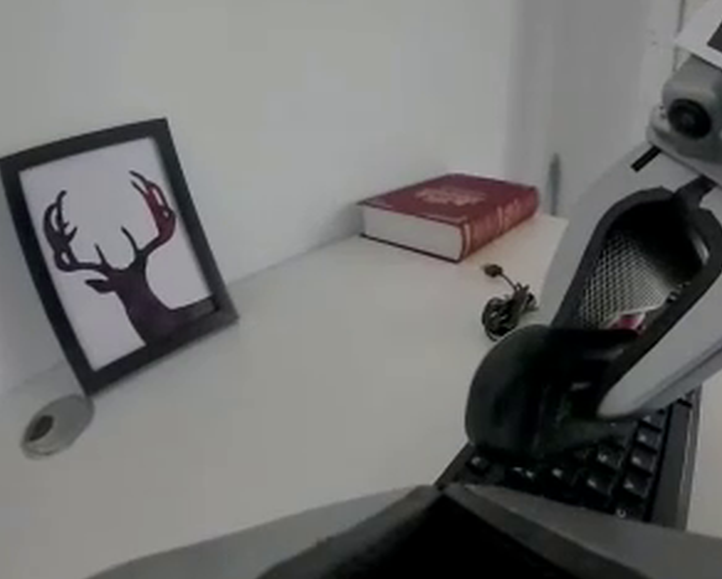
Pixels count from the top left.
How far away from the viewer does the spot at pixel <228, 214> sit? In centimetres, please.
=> It's roughly 41.5 centimetres from the lens.
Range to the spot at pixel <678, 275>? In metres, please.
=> 0.143 metres, roughly.
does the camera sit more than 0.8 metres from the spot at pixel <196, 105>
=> no
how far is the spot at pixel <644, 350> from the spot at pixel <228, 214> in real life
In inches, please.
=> Around 16.1 inches.
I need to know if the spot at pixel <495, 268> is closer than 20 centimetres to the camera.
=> no
